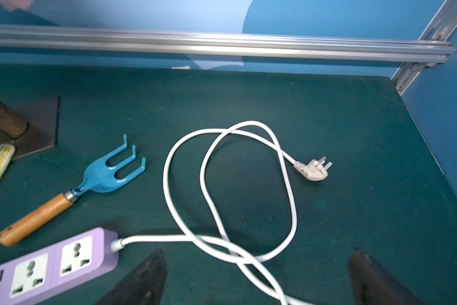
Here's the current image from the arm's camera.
I can touch the purple plastic power strip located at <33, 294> with my fingertips by moving 261 mm to the left, 148 mm down and 64 mm forward.
From the fingertips, the distance to the wooden handle located at <33, 222> comes to 367 mm.
